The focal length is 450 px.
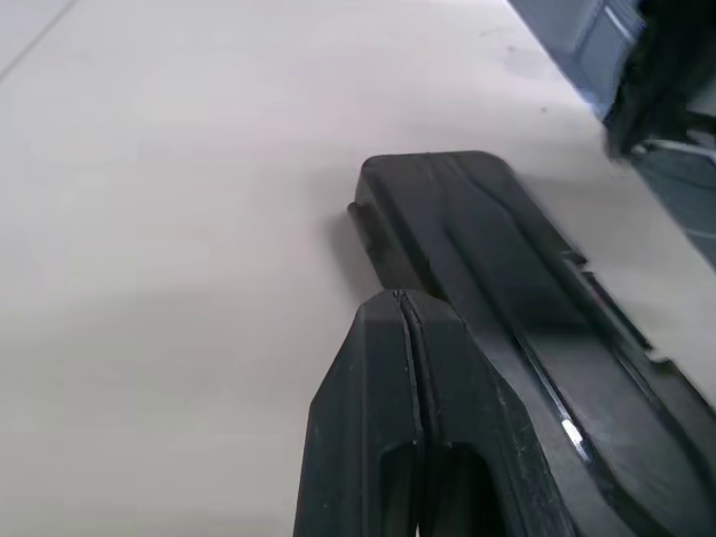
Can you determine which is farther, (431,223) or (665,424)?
(431,223)

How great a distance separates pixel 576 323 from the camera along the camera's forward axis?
14.8 centimetres

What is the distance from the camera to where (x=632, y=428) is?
12.5 centimetres

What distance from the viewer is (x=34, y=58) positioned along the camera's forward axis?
0.830 feet

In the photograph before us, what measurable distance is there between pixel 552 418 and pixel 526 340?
25 mm

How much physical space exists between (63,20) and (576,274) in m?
0.336

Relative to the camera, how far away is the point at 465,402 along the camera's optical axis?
0.203 ft

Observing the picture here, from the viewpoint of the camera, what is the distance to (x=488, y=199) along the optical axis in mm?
189

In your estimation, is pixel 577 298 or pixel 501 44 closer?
pixel 577 298

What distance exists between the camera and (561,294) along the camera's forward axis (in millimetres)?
156

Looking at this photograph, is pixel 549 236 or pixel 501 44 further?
pixel 501 44

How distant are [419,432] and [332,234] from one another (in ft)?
0.481

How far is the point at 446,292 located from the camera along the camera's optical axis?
0.150 m

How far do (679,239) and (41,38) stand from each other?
1.278ft

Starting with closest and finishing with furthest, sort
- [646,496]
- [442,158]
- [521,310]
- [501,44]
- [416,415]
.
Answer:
[416,415], [646,496], [521,310], [442,158], [501,44]

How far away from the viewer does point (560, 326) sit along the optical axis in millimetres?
146

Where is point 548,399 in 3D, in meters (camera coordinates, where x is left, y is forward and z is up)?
(-0.054, 0.127, -0.037)

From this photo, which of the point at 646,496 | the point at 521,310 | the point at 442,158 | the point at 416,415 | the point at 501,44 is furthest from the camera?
the point at 501,44

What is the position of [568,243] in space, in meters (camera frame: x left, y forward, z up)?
(-0.083, 0.177, 0.010)

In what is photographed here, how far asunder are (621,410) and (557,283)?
0.048 meters

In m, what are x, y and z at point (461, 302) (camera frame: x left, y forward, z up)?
(-0.034, 0.147, -0.011)

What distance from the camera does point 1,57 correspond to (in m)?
0.247

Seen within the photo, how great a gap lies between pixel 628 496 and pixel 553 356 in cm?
4.0
